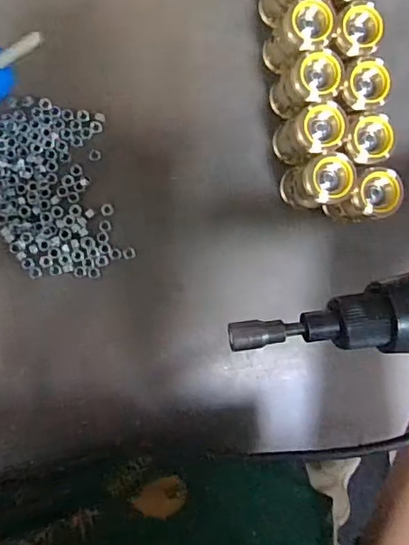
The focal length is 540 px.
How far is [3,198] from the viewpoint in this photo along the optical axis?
1.120ft

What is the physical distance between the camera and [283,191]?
15.10 inches

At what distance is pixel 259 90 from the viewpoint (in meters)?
0.38

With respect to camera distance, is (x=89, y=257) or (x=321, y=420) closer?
(x=89, y=257)

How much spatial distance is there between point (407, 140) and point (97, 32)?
0.24 m

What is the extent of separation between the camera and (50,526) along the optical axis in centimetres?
34.9

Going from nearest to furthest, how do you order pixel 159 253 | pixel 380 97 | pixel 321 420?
pixel 380 97 → pixel 159 253 → pixel 321 420

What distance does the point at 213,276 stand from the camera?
1.303 ft

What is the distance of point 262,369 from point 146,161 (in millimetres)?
179

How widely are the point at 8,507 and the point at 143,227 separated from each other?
19.9 cm

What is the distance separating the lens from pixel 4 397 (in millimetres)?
352

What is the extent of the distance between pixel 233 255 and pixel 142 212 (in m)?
0.07

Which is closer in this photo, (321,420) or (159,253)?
(159,253)

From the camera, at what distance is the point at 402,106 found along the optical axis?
0.41 m

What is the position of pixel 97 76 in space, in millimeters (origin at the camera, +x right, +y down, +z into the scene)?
(-73, -134, 361)

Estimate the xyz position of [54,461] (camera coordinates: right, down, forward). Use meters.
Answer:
(-0.099, 0.124, 0.359)

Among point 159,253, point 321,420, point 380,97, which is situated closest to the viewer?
point 380,97

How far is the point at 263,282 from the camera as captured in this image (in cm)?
39.9

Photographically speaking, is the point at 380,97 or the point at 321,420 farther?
the point at 321,420

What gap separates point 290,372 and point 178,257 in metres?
0.13

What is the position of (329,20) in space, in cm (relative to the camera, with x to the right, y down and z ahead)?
(7.7, -15.4, 32.3)

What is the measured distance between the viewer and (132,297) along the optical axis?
384 millimetres
